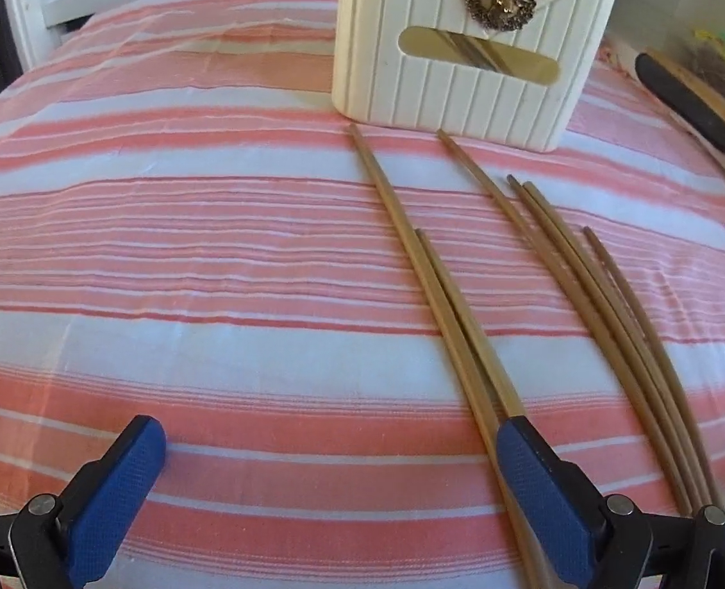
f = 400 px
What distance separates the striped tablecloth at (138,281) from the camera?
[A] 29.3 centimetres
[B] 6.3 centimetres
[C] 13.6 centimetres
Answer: C
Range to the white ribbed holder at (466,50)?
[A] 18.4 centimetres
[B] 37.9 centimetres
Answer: A
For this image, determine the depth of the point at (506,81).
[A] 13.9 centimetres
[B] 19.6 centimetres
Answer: B
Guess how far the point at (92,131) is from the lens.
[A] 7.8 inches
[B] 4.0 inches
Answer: A
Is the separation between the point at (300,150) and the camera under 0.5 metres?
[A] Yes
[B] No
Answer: A
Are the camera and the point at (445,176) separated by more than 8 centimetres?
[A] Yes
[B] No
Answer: A
